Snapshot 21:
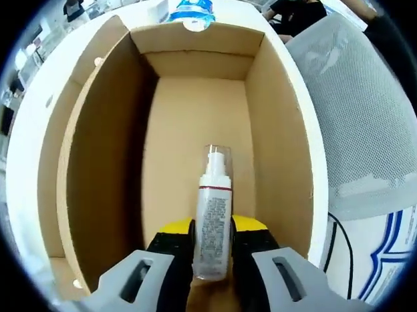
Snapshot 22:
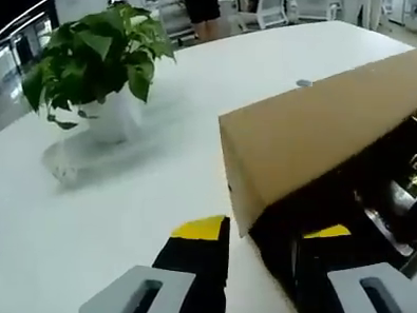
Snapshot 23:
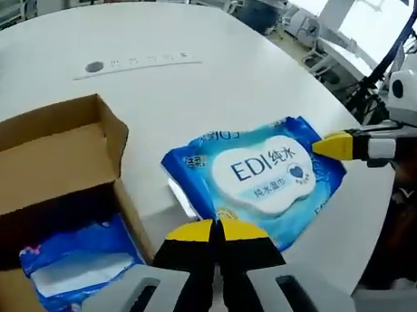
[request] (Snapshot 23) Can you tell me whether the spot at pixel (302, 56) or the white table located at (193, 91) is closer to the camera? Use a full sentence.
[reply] Of the spot at pixel (302, 56) and the white table located at (193, 91), nearest the camera position is the white table located at (193, 91).
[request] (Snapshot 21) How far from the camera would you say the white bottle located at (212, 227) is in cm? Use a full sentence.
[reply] The camera depth at the white bottle located at (212, 227) is 9.6 cm.
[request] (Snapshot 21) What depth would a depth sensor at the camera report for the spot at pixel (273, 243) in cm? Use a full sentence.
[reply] In camera coordinates, the spot at pixel (273, 243) has a depth of 6.4 cm.
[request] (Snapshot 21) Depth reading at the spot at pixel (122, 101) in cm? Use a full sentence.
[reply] From where the picture was taken, the spot at pixel (122, 101) is about 11.5 cm away.
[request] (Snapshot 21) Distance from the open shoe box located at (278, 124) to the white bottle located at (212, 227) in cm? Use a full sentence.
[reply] The white bottle located at (212, 227) and the open shoe box located at (278, 124) sit about 9.9 cm from each other.
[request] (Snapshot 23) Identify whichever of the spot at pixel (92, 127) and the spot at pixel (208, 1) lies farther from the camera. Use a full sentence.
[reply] Comparing how far the spot at pixel (92, 127) and the spot at pixel (208, 1) are from the camera, the farther is the spot at pixel (208, 1).
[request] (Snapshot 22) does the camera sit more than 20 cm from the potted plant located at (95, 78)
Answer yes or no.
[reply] yes
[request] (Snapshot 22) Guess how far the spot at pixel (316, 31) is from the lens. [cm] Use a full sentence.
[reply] Measured from the camera, the spot at pixel (316, 31) is 82.7 cm away.
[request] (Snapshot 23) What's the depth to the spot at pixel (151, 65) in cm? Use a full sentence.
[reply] From where the picture was taken, the spot at pixel (151, 65) is about 35.9 cm away.
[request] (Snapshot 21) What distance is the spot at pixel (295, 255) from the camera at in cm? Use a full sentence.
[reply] From the lens, the spot at pixel (295, 255) is about 4.7 cm away.
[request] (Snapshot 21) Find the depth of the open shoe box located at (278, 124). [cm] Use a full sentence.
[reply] The open shoe box located at (278, 124) lies at roughly 10.7 cm from the camera.
